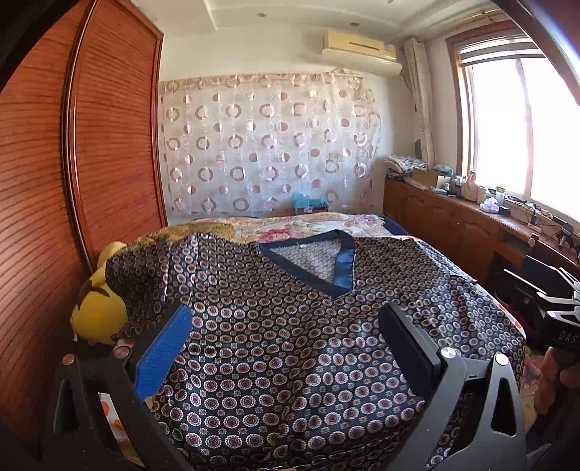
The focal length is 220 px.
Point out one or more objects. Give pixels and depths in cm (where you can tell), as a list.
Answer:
- wooden wardrobe [73,181]
- yellow plush toy [100,312]: 40.6 cm
- bed [319,223]: 145.3 cm

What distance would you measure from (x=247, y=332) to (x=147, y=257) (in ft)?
0.68

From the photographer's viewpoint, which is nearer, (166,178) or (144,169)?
(144,169)

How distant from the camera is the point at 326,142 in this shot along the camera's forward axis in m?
1.99

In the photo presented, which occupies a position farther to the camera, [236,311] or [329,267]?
[329,267]

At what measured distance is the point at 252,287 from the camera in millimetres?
358

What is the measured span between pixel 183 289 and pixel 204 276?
0.05 metres

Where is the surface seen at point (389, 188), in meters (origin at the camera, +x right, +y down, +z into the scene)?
(1.095, -0.565, 2.098)

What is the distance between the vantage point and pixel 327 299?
1.105ft

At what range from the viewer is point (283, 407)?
6.79 inches

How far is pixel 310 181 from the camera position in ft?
7.00

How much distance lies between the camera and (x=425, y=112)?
5.246 feet

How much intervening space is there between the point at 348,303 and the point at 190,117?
2144 millimetres

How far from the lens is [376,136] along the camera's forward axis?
1974 millimetres

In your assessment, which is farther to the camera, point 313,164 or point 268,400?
point 313,164

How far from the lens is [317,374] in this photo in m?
0.20

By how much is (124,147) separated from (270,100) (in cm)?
148.4

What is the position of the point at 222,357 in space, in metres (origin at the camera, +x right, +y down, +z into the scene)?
(-0.071, 0.132, 0.226)
